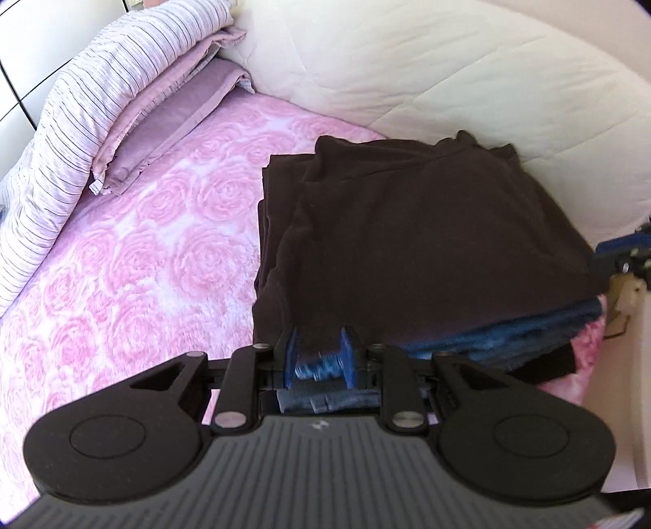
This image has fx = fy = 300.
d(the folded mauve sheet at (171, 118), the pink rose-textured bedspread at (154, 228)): 29.8 centimetres
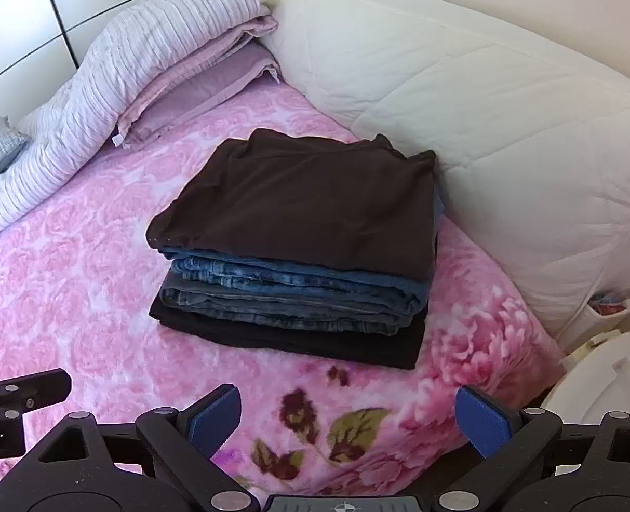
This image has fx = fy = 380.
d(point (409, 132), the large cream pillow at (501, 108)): 16.4 centimetres
